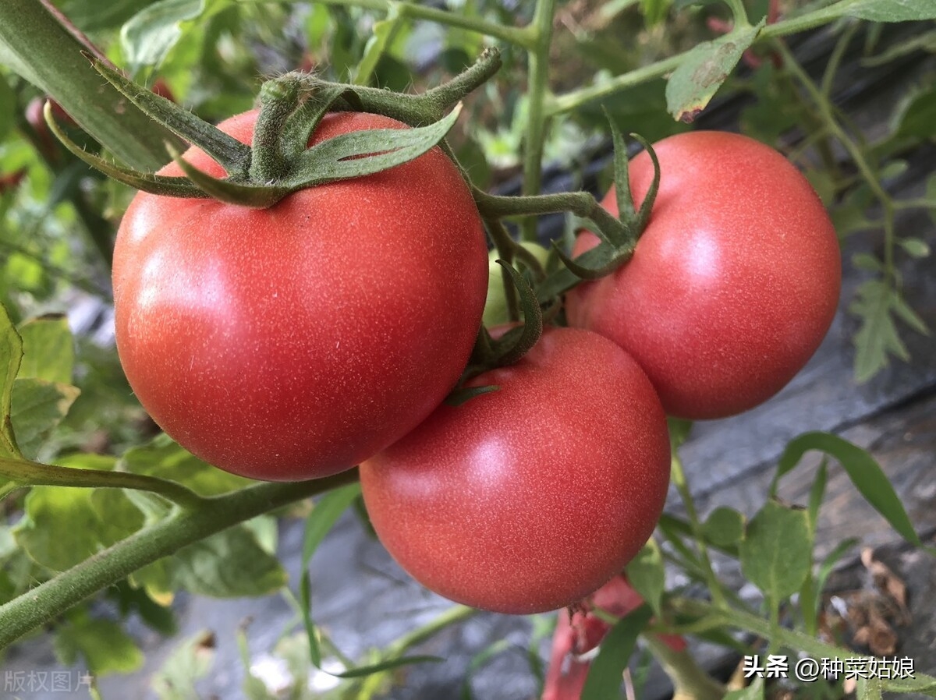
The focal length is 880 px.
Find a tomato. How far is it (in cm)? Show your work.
Pixel: (301, 312)
Opposite edges: (125, 368), (487, 252)
Span in the image = √((487 − 125)² + (368 − 252)²) = 380 px
True span ≈ 7.3 cm
Depth = focal length × true span ÷ span in the image = 880 × 7.3 ÷ 380 = 16.9 cm
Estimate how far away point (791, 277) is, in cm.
21.6
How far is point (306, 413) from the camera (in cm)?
17.0
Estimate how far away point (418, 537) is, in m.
0.213
